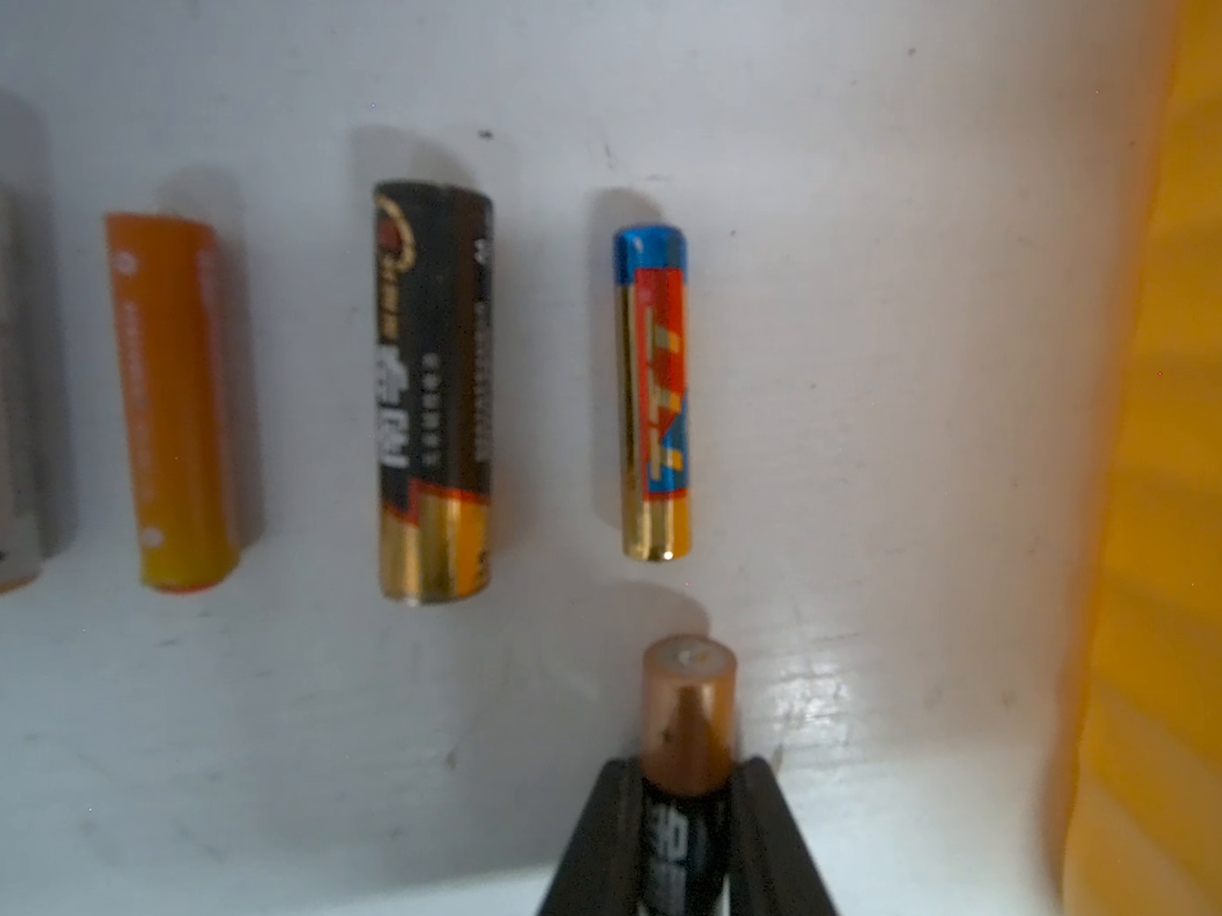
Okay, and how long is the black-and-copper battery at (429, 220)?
~4.7 centimeters.
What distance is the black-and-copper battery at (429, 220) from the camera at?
~6.7 centimeters.
